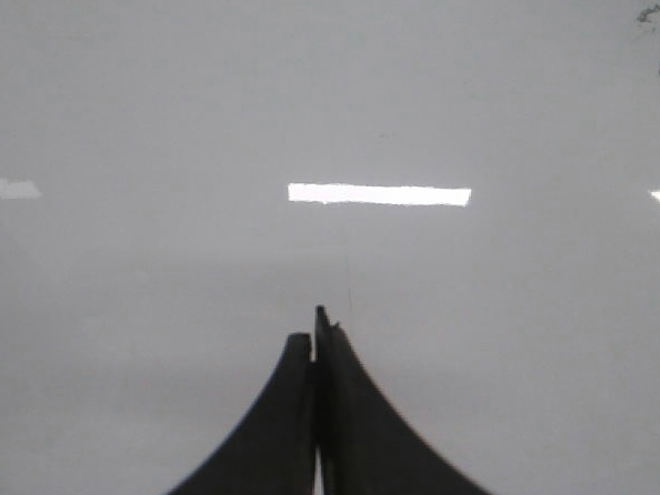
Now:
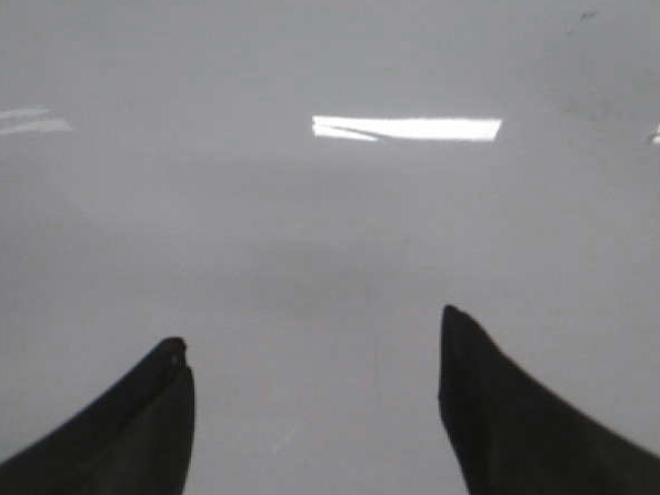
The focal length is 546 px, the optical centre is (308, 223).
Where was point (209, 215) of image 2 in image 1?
[157, 108]
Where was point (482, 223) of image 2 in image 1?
[468, 112]
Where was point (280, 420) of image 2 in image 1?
[236, 355]
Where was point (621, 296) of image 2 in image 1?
[628, 192]
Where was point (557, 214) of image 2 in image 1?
[550, 100]
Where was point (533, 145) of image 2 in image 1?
[520, 25]
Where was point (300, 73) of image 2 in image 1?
out of view
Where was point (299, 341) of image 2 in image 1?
[260, 255]
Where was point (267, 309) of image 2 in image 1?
[222, 217]
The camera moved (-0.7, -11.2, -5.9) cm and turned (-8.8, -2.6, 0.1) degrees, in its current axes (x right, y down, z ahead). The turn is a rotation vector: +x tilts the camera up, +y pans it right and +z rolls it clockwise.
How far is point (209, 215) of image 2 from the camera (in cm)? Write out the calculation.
Same point in image 1: (157, 108)
Lens distortion: small
Corrected for the turn = (157, 108) rotated by (8.8, 2.6, -0.1) degrees = (177, 19)
Parallax in y = 19 − 215 = -196 px
Pixels from centre = 19 − 223 = -204 px
Depth = (focal length × move down − pixels from centre × move ahead) / parallax = (546 × (-11.2) − (-204) × (-5.9)) / (-196) = (-6115.2 − 1203.6) / (-196) = -7318.8 / (-196) = 37.3 cm
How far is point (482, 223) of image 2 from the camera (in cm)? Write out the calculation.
Same point in image 1: (468, 112)
Lens distortion: small
Corrected for the turn = (468, 112) rotated by (8.8, 2.6, -0.1) degrees = (503, 18)
Parallax in y = 18 − 223 = -205 px
Pixels from centre = 18 − 223 = -205 px
Depth = (focal length × move down − pixels from centre × move ahead) / parallax = (546 × (-11.2) − (-205) × (-5.9)) / (-205) = (-6115.2 − 1209.5) / (-205) = -7324.7 / (-205) = 35.7 cm
